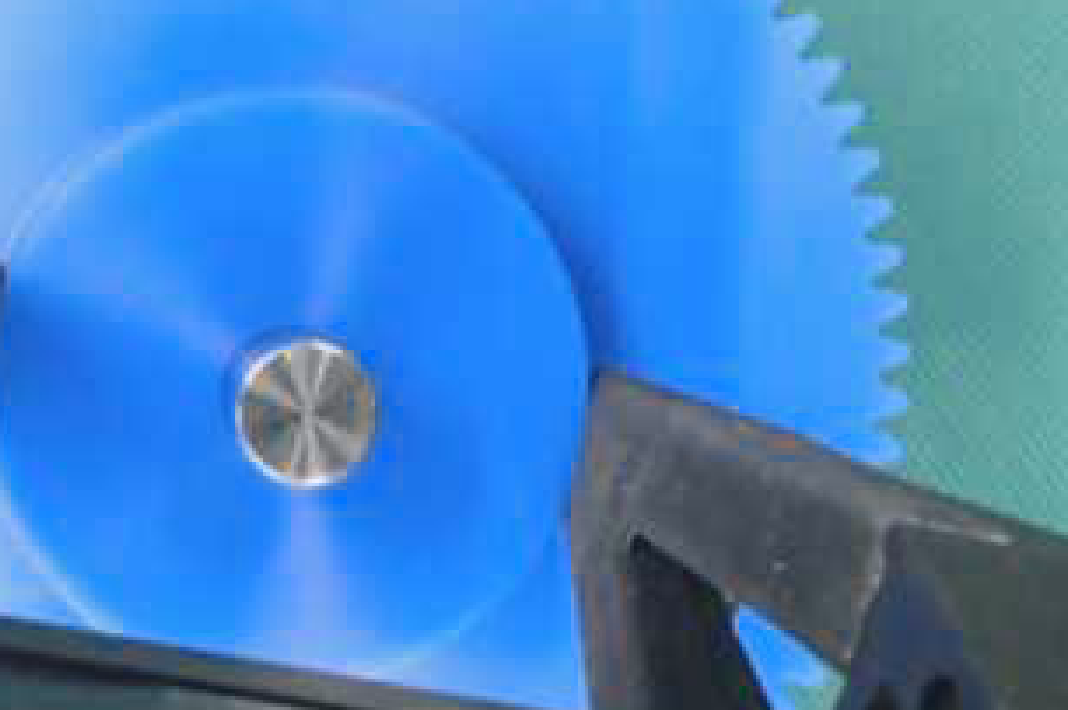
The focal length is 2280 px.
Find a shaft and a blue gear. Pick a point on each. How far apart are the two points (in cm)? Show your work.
Shaft: pixel (306, 414), depth ~ 18.1 cm
Blue gear: pixel (281, 138), depth ~ 17.8 cm
Difference across the image ~ 2.1 cm
Depth difference = 18.1 - 17.8 = 0.3 cm
Straight-line distance = sqrt(difference across the image**2 + depth difference**2) = sqrt(2.1**2 + 0.3**2) = 2.1 cm
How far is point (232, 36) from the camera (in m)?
0.18
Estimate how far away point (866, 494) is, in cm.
15.4
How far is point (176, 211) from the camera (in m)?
0.18
